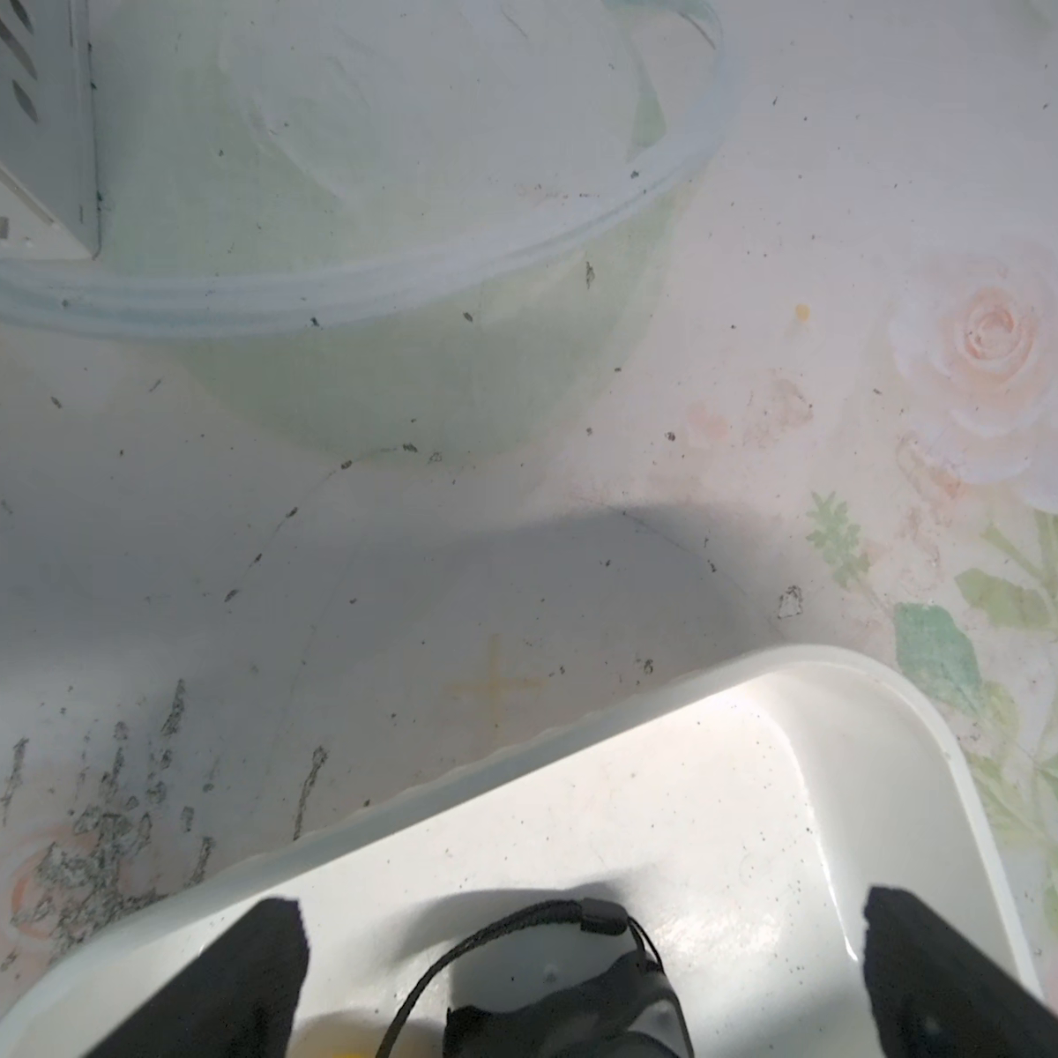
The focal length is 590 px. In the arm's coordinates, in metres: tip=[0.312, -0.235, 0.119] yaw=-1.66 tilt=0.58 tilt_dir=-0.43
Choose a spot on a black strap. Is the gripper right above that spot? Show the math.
Black strap: pixel (603, 916)
Where the gripper would land: (512, 753)
Error right in the image ≈ 0.031 m
Error up in the image ≈ -0.050 m
Image right, in the arm's axes = (cos(yaw), sin(yaw)) = (cos(-1.66), sin(-1.66)) = (-0.089, -0.996)
Image up, in the arm's axes = (-sin(yaw), cos(yaw)) = (0.996, -0.089)
Move = error right × image right + error up × image up = 0.031 × (-0.089, -0.996) + (-0.050) × (0.996, -0.089) = (-0.053, -0.026) m
Goal = tip + move = (0.312, -0.235) + (-0.053, -0.026) = (0.259, -0.261) m
Distance to move = √((-0.053)² + (-0.026)²) = 0.059 m
Lined up (within 0.02 m)? 0.059 ≥ 0.02, so no
